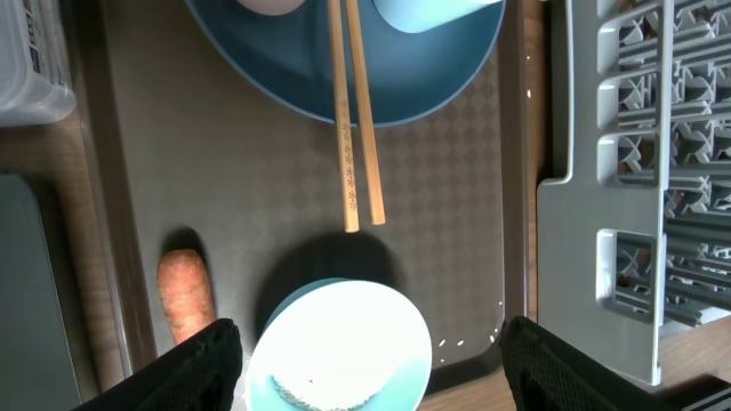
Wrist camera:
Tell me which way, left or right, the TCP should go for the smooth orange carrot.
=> Left
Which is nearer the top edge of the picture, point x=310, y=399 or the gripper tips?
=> The gripper tips
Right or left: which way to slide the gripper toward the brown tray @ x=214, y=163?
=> Left
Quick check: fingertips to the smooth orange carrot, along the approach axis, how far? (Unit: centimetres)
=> Approx. 9.8 cm
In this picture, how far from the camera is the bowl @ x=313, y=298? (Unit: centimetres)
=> Approx. 22.6 cm
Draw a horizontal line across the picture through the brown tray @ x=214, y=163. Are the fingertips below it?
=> Yes
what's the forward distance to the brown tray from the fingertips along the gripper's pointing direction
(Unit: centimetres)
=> Approx. 15.0 cm
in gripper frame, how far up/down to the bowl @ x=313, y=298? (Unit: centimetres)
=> 7.7 cm down
